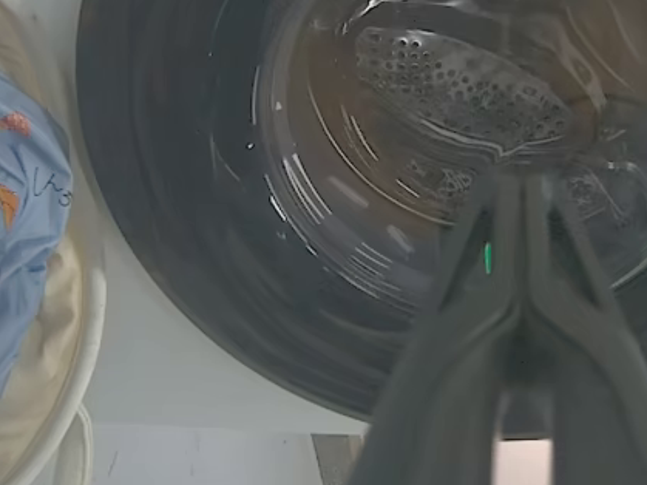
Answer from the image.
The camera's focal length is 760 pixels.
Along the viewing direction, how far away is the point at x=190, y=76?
17.6 in, roughly.
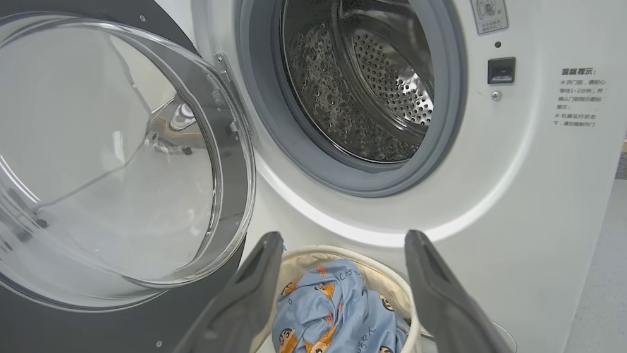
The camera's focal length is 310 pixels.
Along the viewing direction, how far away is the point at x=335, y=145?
20.7 in, roughly.
